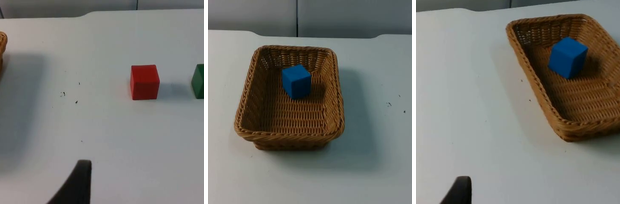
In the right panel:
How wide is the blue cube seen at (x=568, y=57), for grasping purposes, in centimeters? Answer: 7.1
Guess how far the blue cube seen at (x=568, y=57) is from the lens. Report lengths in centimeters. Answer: 53.8
